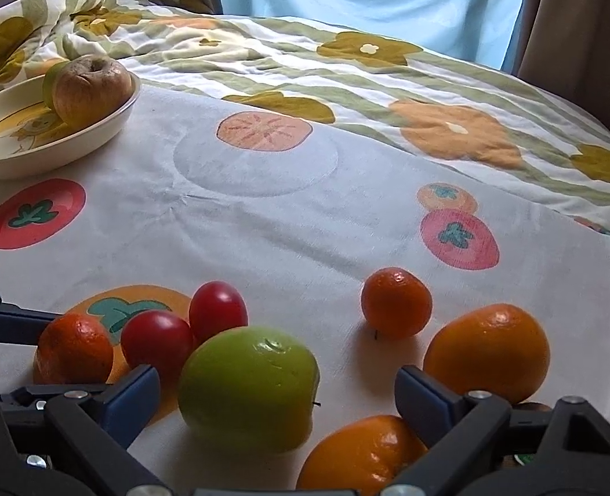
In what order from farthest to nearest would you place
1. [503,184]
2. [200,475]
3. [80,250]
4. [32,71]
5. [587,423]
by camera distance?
[32,71] → [503,184] → [80,250] → [200,475] → [587,423]

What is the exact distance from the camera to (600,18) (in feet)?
3.194

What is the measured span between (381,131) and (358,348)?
62.1cm

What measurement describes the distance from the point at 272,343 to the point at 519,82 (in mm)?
1195

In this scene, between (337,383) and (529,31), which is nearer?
(337,383)

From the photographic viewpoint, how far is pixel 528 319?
166 millimetres

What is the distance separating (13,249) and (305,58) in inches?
39.39

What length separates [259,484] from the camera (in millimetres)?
156

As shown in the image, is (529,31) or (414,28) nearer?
(529,31)

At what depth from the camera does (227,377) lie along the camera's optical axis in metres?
0.127

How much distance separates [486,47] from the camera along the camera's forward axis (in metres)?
1.368

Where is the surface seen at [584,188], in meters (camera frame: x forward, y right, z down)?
(0.705, 0.541, -0.119)

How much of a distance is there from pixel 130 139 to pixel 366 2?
55.68 inches

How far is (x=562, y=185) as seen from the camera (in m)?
0.713

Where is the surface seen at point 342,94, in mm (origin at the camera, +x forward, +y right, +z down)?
(863, 82, -319)

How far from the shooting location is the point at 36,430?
0.072 metres

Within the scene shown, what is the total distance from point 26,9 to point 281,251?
1137 mm

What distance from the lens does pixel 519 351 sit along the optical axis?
156mm

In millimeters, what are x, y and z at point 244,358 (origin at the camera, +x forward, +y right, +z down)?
(130, -18, 34)

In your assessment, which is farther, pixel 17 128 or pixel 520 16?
pixel 520 16

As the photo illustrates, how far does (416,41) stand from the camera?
1.454 meters

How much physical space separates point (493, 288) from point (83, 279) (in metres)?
0.249

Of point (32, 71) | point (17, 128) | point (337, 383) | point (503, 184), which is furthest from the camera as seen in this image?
point (32, 71)
